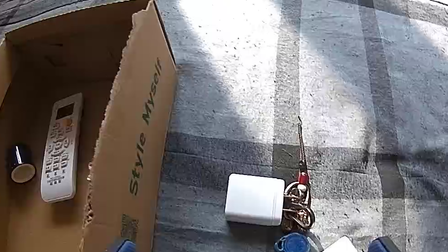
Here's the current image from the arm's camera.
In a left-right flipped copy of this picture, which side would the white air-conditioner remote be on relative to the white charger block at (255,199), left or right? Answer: Right
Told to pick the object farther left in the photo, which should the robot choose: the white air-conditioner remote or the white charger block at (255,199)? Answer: The white air-conditioner remote
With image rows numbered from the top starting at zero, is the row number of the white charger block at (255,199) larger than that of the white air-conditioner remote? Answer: Yes
